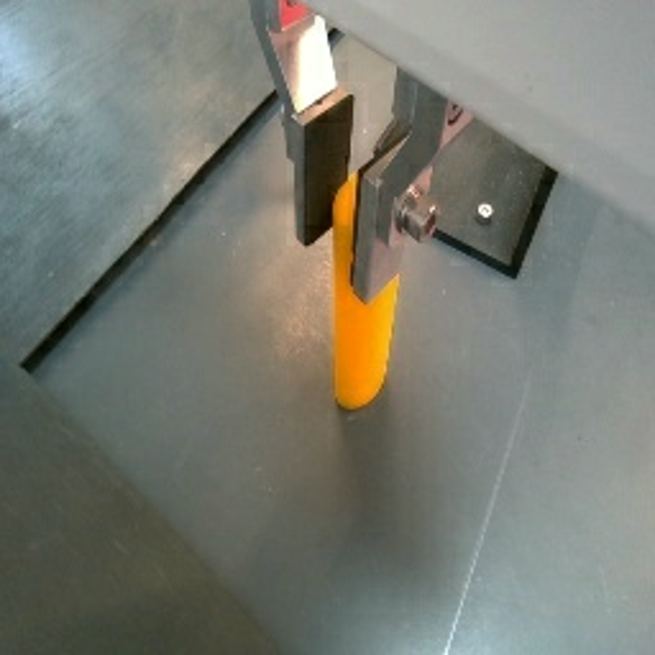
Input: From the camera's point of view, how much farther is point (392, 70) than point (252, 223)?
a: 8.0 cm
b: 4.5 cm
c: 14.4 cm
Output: a
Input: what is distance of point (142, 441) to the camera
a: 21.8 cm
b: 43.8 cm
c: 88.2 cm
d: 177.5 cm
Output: a
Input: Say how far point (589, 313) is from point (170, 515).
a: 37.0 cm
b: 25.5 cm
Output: b
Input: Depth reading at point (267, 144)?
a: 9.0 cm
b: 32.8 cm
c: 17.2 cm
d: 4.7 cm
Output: b
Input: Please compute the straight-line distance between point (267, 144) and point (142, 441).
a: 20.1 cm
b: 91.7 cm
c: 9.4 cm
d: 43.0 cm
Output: a
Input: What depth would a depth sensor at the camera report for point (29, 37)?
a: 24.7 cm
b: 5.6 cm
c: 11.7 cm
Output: a
